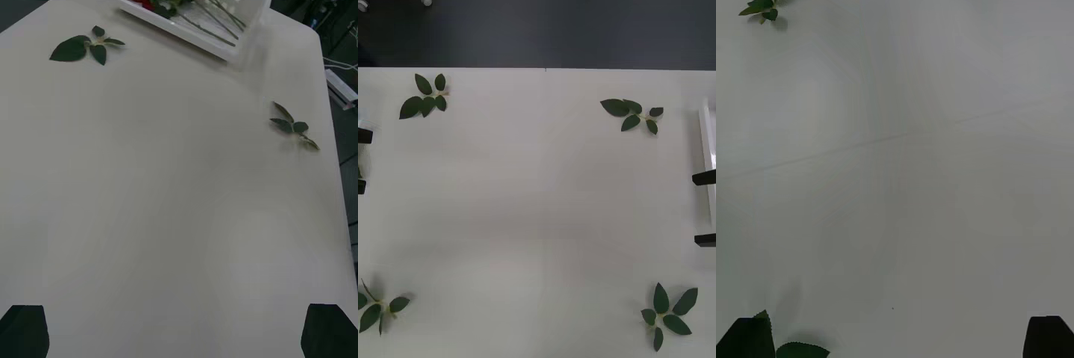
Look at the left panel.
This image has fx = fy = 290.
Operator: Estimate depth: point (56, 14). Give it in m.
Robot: Maybe 0.610 m.
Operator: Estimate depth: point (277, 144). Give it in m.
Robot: Maybe 0.597 m.
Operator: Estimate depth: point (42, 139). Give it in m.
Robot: Maybe 0.432 m.
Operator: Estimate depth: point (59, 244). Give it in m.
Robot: Maybe 0.359 m.
